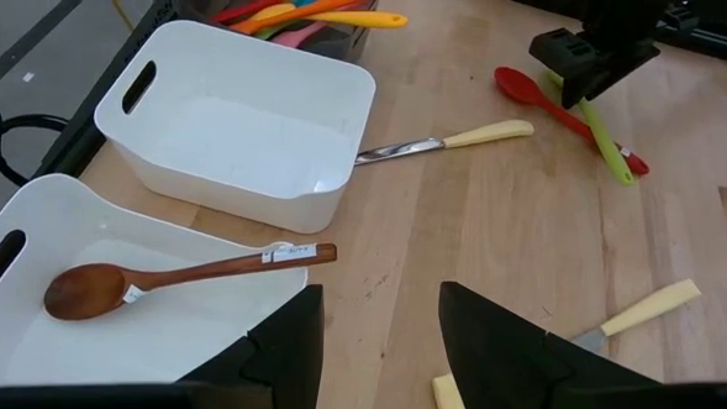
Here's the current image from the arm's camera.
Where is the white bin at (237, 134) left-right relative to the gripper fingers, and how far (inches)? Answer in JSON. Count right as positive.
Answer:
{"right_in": -4.5}
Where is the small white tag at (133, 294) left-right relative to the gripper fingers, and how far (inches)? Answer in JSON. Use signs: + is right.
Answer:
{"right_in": -6.1}
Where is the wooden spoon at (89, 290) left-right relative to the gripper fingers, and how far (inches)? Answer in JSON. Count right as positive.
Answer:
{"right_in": -7.5}
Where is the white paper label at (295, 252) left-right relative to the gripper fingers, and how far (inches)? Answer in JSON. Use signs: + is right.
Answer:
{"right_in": -1.5}
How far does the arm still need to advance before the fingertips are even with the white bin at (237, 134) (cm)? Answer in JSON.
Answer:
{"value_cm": 30.4}
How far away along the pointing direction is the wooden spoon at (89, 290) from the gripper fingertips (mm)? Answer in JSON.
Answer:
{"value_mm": 155}
